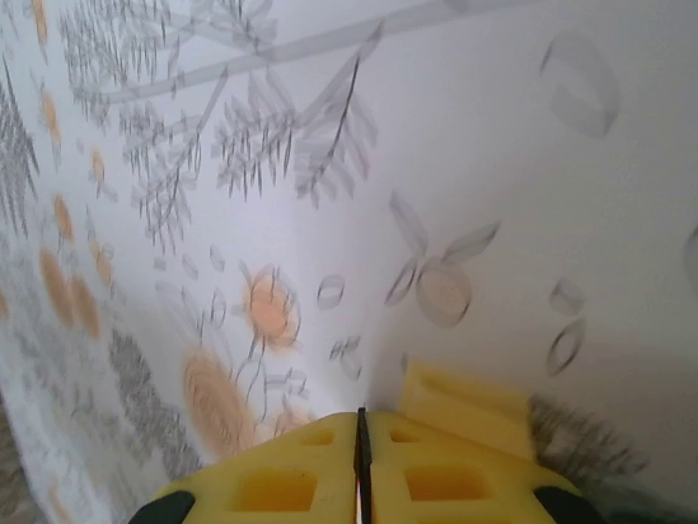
**Question:** what is distance of the yellow paper seen at [462, 407] to the camera
(Unit: millimeters)
**Answer:** 77

**Question:** Compute the depth of the surface at [360, 405] in camera coordinates. (Unit: millimeters)
**Answer:** 96

**Question:** Estimate the camera's range to the surface at [195, 171]. (Unit: millimeters)
**Answer:** 116

**Question:** Estimate the distance from the camera to the surface at [41, 317]. (Unit: millimeters)
**Answer:** 288

